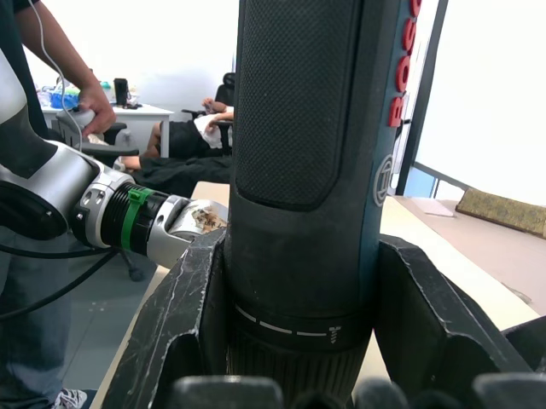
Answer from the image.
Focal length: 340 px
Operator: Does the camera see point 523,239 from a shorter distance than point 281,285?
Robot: No.
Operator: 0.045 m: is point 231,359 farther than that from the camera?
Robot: Yes.
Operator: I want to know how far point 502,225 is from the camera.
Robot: Around 0.613 m.
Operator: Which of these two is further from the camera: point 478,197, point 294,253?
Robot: Point 478,197.
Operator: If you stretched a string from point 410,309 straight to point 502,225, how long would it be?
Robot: Around 0.676 m.
